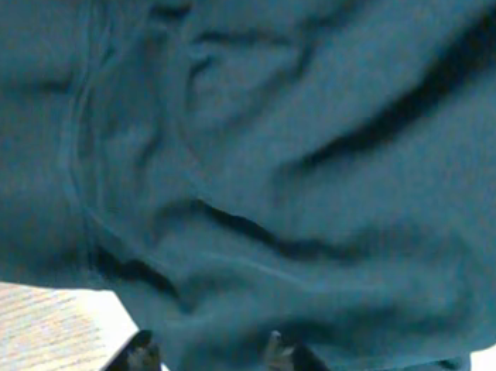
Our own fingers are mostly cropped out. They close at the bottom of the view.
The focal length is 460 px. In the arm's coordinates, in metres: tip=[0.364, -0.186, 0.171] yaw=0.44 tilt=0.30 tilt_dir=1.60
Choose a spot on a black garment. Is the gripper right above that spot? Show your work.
Black garment: at (314, 138)
Spot straight below the gripper: (175, 192)
Error right in the picture: about 0.082 m
Error up in the picture: about 0.032 m
Picture right, in the arm's axes = (cos(yaw), sin(yaw)) = (cos(0.44), sin(0.44)) = (0.905, 0.426)
Picture up, in the arm's axes = (-sin(yaw), cos(yaw)) = (-0.426, 0.905)
Move = error right * picture right + error up * picture up = 0.082 * (0.905, 0.426) + 0.032 * (-0.426, 0.905) = (0.061, 0.064) m
Goal = tip + move = (0.364, -0.186) + (0.061, 0.064) = (0.425, -0.122) m
Length of the move = sqrt(0.061^2 + 0.064^2) = 0.088 m
Lined up (within 0.02 m)? 0.088 >= 0.02, so no
